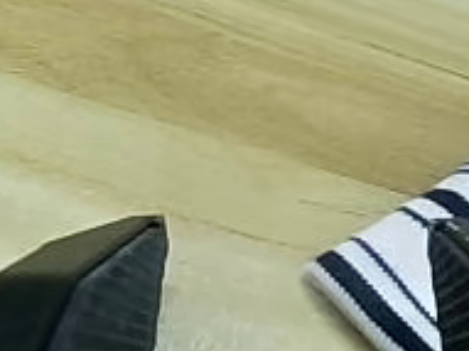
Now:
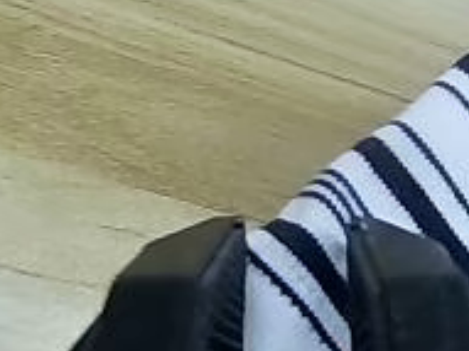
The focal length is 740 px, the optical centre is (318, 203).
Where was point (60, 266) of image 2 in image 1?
[275, 231]
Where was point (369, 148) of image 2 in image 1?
out of view
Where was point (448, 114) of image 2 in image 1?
out of view
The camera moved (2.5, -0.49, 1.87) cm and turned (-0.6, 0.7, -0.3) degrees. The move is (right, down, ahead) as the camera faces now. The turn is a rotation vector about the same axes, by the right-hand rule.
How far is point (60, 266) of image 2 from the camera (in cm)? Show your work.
Match in image 1: (275, 231)
Lens distortion: small
Corrected for the turn = (275, 231) rotated by (0.6, -0.7, 0.3) degrees = (266, 223)
Shift in x = 266 - 60 = 206 px
Pixels from centre = 266 - 318 = -52 px
Depth = (focal length * move right - pixels from centre * move ahead) / shift = (740 * 2.5 - (-52) * 1.87) / 206 = (1850 - (-97.24)) / 206 = 1947.24 / 206 = 9.5 cm
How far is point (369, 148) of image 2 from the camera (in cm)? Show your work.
Match in image 1: out of view, so can't triangulate
Depth by eye ≈ 11.7 cm
